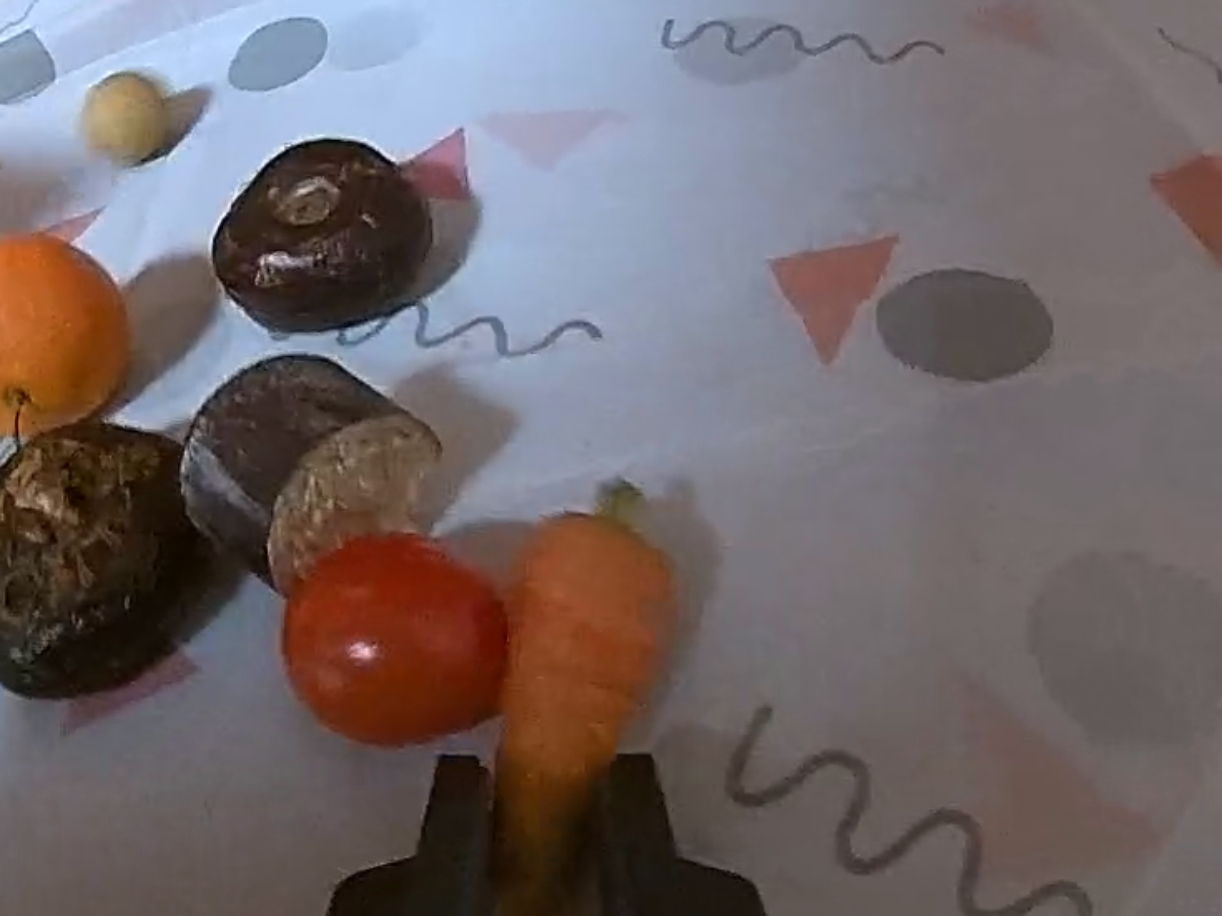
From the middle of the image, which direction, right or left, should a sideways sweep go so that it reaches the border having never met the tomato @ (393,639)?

right

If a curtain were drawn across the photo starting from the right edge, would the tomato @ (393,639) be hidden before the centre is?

no

